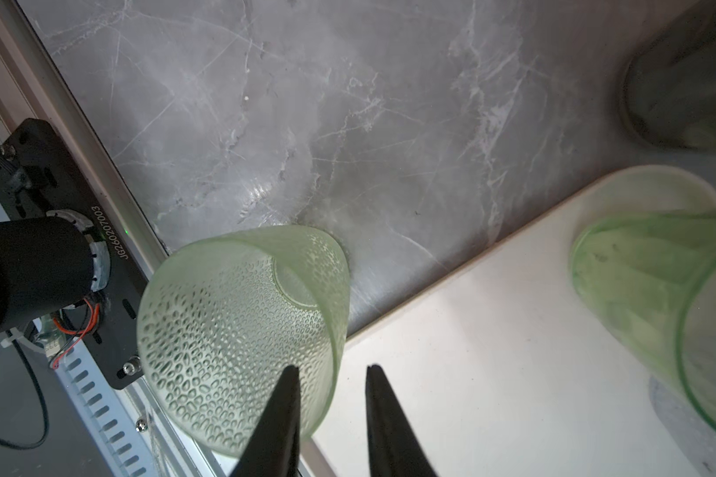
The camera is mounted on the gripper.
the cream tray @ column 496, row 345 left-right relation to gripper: right
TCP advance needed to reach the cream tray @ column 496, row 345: 63 millimetres
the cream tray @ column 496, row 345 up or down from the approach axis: down
